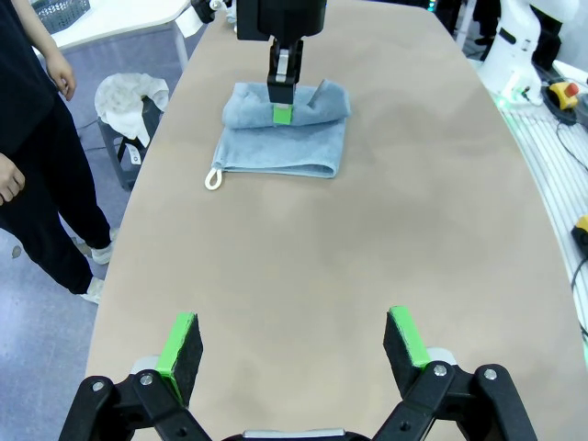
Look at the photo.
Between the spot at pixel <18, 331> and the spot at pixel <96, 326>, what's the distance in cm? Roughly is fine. 143
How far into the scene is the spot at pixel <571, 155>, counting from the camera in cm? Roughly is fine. 66
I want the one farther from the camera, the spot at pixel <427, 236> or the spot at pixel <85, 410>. spot at pixel <427, 236>
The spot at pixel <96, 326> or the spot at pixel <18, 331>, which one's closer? spot at pixel <96, 326>
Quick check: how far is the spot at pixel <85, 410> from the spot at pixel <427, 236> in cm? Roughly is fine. 38
